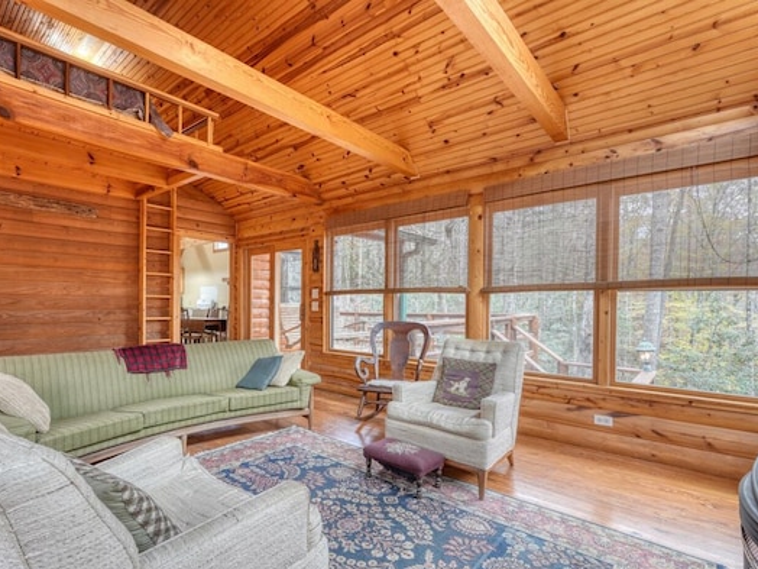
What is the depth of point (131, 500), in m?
1.116
